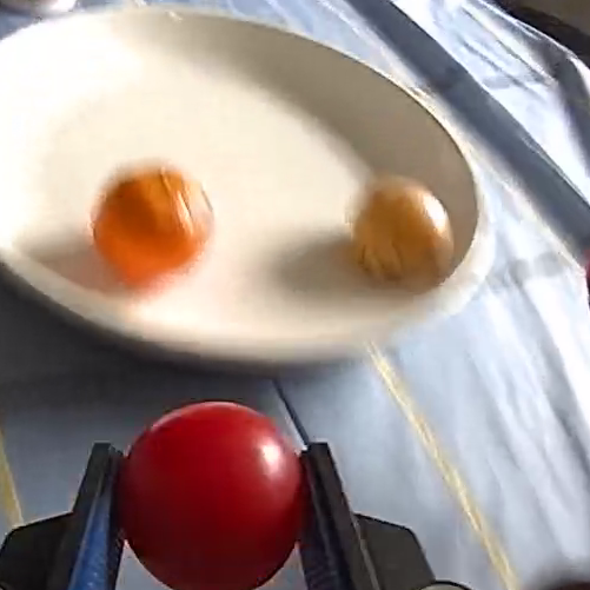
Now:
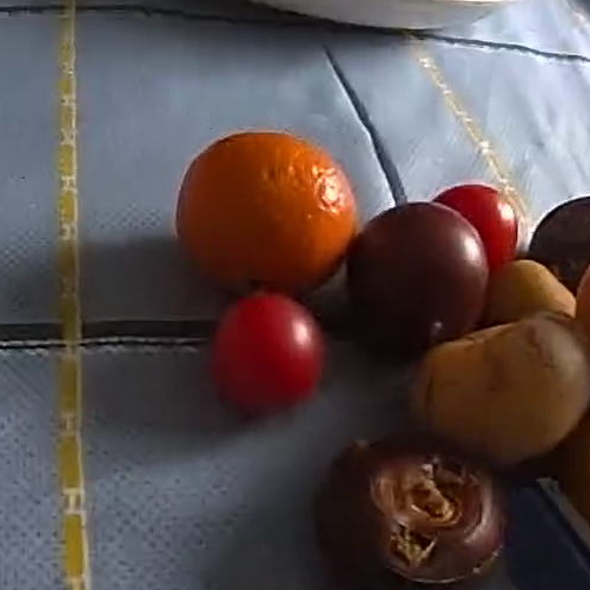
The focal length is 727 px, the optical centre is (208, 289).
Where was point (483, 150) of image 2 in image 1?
[457, 492]
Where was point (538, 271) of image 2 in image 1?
out of view
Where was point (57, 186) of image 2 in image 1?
out of view
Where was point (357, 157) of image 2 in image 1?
hidden
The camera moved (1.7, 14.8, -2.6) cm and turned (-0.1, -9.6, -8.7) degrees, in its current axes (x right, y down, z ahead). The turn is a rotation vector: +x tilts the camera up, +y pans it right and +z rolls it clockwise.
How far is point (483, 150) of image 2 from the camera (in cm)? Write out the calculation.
In image 1: (457, 492)
Lens distortion: too large to triangulate
Depth by eye ~ 26.6 cm
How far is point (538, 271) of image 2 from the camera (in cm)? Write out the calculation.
In image 1: out of view, so can't triangulate
Depth by eye ~ 19.1 cm
